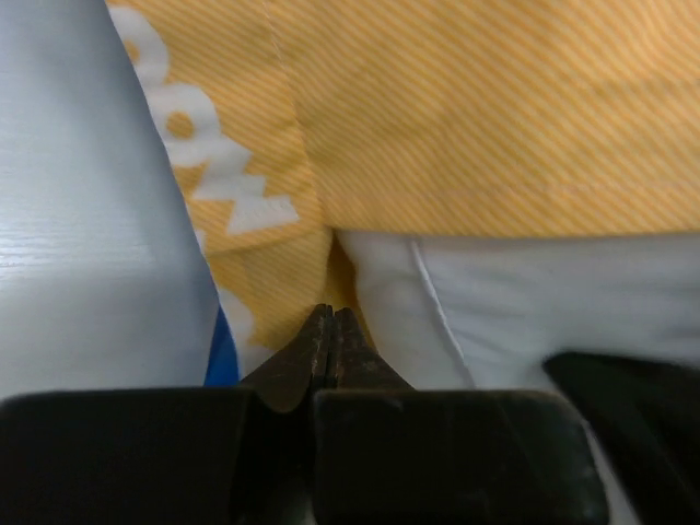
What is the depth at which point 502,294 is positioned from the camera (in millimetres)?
122

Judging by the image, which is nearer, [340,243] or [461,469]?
[461,469]

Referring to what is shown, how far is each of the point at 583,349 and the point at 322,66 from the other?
10.7 cm

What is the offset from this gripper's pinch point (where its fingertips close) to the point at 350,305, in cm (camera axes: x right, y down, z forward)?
(0.5, -0.3, 0.5)

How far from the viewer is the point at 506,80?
9.3 cm

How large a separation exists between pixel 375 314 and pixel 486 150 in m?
0.07

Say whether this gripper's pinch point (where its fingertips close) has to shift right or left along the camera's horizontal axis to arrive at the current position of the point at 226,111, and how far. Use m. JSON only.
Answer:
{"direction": "left", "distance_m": 0.028}

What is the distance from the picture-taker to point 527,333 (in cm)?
12.7

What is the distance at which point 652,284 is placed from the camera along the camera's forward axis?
0.11 metres

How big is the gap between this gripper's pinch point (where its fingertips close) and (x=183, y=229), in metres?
0.06

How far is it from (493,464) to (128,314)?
0.14 m

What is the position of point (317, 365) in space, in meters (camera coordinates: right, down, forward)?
(-0.008, 0.021, 0.093)

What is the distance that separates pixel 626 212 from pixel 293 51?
0.09 metres

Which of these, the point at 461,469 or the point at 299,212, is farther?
the point at 299,212

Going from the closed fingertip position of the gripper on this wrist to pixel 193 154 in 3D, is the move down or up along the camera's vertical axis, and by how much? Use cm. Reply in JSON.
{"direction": "up", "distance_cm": 4.8}

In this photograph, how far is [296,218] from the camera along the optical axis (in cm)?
13.0

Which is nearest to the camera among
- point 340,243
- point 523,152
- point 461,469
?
point 461,469

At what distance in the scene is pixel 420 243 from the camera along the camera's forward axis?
124 millimetres

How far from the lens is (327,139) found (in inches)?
4.74

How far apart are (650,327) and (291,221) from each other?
0.337 feet

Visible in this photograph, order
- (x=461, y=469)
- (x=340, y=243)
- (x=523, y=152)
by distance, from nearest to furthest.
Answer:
(x=461, y=469)
(x=523, y=152)
(x=340, y=243)

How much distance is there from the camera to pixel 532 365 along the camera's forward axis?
0.13 m

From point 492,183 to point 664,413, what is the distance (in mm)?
69

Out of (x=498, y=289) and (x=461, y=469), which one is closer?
(x=461, y=469)

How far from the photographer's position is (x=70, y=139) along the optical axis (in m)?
0.13

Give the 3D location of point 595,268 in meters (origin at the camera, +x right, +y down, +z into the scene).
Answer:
(0.062, 0.000, 0.109)

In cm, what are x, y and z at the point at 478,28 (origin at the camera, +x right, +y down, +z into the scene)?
(2.7, -5.1, 9.1)
